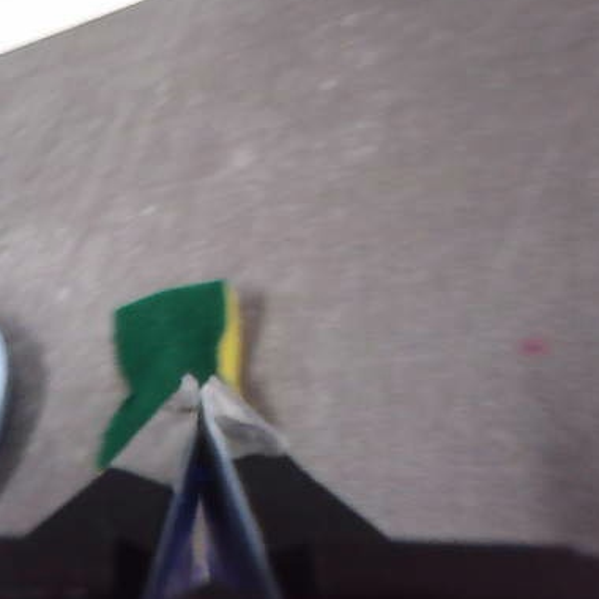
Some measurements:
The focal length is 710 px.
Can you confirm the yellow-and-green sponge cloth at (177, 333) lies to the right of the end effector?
no
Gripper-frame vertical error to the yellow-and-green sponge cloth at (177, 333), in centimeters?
It's 8.9 cm down.
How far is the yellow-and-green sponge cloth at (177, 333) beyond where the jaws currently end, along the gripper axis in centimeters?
20.5 cm in the pointing direction.
